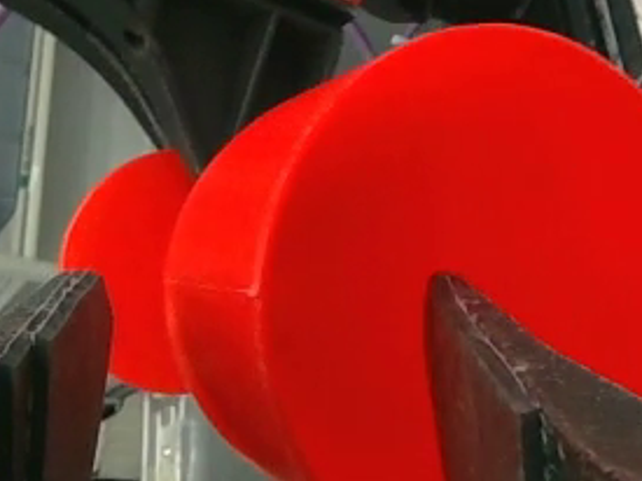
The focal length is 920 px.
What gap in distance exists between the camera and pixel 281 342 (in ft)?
0.392

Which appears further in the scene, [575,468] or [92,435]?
[92,435]

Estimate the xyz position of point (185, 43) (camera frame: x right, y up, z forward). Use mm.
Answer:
(-40, 58, 266)

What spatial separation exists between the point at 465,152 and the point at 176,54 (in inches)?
6.00

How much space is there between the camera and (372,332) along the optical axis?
0.417 feet

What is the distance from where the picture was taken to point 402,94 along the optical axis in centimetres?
12.6

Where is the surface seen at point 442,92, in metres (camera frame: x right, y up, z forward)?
(0.017, 0.021, 0.130)

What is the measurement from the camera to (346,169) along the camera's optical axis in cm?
12.4

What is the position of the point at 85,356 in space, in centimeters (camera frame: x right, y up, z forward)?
(-3.3, -1.6, 13.0)

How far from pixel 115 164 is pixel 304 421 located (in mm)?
2364

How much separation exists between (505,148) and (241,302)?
0.150 ft

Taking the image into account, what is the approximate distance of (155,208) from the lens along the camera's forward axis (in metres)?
0.274

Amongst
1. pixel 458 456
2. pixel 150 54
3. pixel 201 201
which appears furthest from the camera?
pixel 150 54

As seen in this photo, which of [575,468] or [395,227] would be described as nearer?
[575,468]

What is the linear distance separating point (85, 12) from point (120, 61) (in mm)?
19

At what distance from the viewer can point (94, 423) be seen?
0.445 ft

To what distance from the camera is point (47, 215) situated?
7.415 ft

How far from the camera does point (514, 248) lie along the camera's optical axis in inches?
5.48

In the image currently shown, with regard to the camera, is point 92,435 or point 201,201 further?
point 201,201

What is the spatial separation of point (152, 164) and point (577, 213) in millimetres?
161

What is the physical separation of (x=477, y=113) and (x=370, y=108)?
0.018 m

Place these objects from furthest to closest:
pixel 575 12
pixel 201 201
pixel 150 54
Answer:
pixel 575 12
pixel 150 54
pixel 201 201

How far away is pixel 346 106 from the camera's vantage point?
0.123 meters
